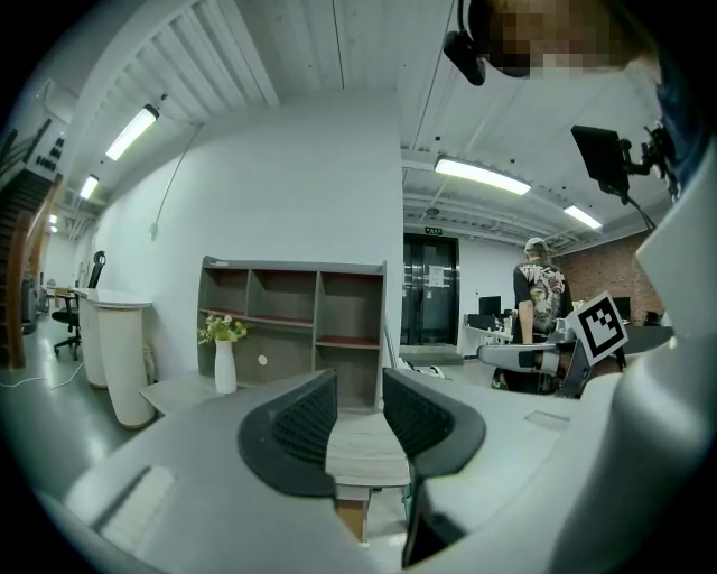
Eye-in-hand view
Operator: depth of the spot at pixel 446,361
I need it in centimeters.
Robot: 293.6
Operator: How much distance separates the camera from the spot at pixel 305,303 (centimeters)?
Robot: 74.7
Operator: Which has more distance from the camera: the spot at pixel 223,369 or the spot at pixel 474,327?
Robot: spot at pixel 474,327
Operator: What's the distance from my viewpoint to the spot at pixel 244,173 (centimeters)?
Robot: 84.9
